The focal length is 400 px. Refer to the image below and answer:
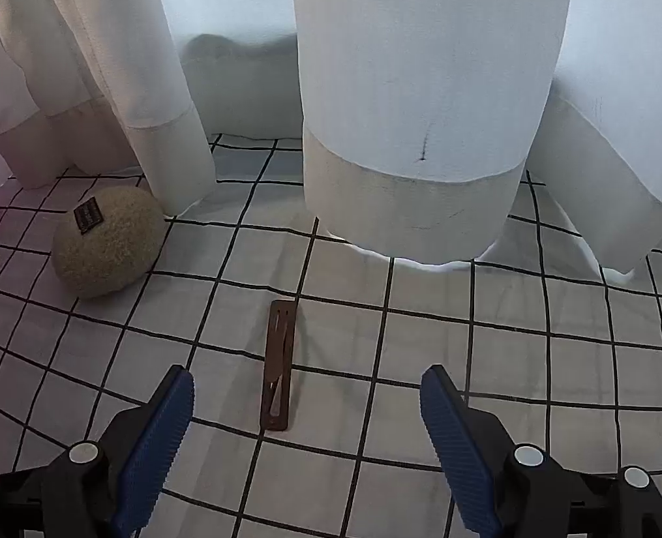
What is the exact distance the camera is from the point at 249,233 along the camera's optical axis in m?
0.240

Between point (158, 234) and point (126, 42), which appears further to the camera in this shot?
point (158, 234)

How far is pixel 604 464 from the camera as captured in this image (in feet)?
0.517

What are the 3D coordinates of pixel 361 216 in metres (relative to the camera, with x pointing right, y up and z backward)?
(0.016, 0.027, -0.208)

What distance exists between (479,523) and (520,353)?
148mm

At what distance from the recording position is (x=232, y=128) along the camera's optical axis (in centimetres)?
28.9

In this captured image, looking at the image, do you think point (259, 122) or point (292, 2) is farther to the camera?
point (259, 122)

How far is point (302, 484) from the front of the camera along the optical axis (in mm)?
165

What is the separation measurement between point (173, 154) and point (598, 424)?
28.3 centimetres

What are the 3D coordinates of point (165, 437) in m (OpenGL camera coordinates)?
(-0.041, -0.042, -0.088)

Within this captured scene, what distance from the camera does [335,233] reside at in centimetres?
23.6

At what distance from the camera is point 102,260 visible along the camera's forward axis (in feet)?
0.649

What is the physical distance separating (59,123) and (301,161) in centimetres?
18.7

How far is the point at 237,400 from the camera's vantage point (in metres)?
0.186

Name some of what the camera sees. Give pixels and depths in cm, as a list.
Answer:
- brown snap hair clip [280,364]: 19.6 cm

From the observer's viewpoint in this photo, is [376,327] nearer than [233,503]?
No

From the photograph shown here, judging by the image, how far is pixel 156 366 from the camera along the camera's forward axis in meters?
0.196

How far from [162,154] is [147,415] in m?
0.170
